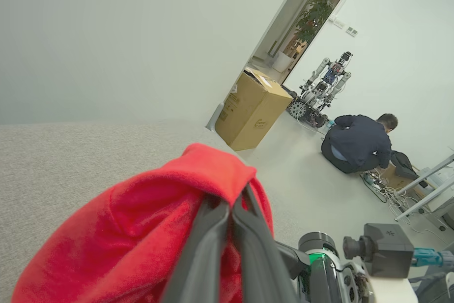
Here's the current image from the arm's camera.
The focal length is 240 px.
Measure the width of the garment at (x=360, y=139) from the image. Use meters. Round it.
Around 0.50 m across.

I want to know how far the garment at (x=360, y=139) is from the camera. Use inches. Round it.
The camera is 79 in from the garment at (x=360, y=139).

